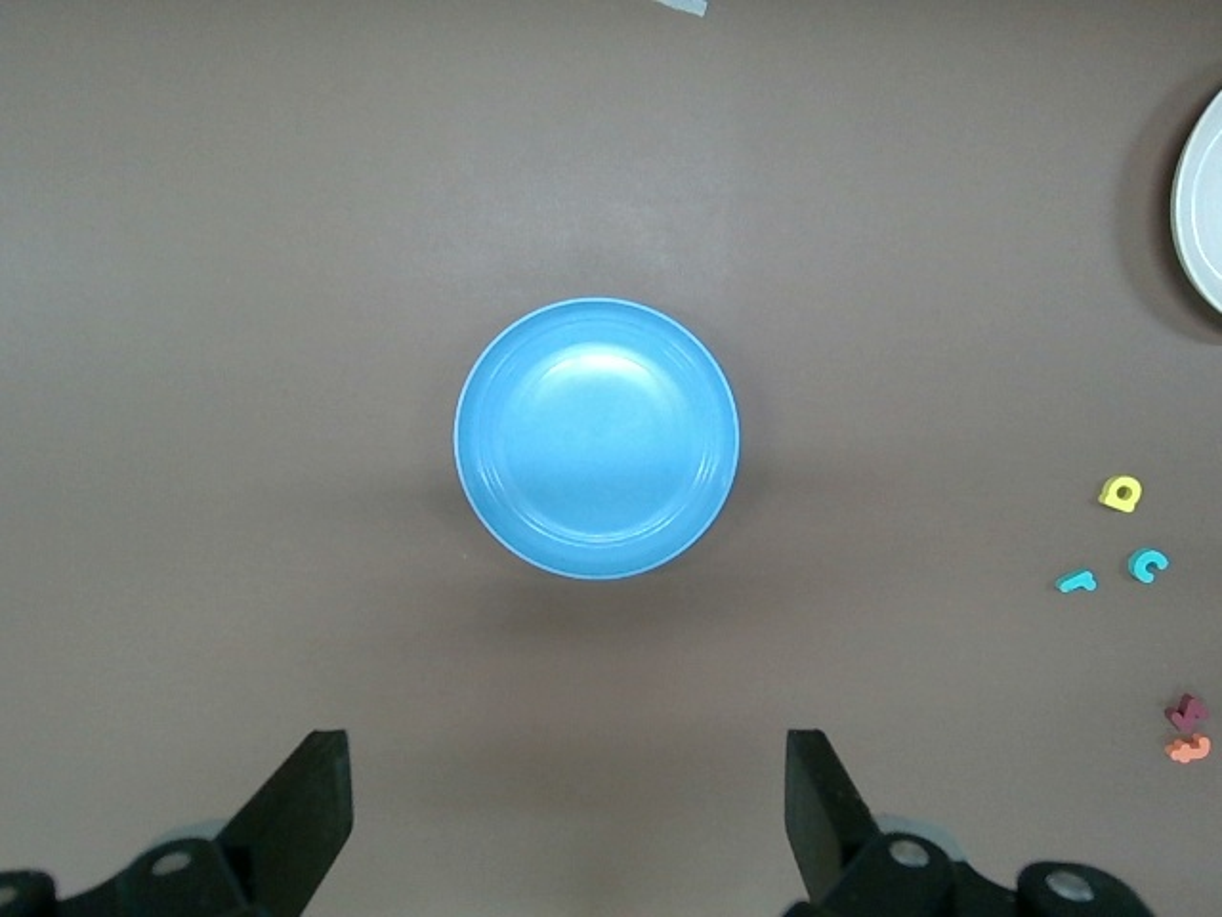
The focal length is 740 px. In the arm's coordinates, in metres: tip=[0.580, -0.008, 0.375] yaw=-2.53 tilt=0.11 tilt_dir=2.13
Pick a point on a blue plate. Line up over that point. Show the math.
Blue plate: at (596, 425)
Going straight down, the gripper lands at: (605, 450)
Error right in the image ≈ -0.007 m
Error up in the image ≈ 0.018 m
Image right, in the arm's axes = (cos(yaw), sin(yaw)) = (cos(-2.53), sin(-2.53)) = (-0.819, -0.574)
Image up, in the arm's axes = (-sin(yaw), cos(yaw)) = (0.574, -0.819)
Move = error right × image right + error up × image up = -0.007 × (-0.819, -0.574) + 0.018 × (0.574, -0.819) = (0.016, -0.011) m
New position = tip + move = (0.580, -0.008) + (0.016, -0.011) = (0.596, -0.019) m
Distance to move = √(0.016² + (-0.011)²) = 0.019 m
Lined up before the move (within 0.02 m)? 0.019 < 0.02, so yes
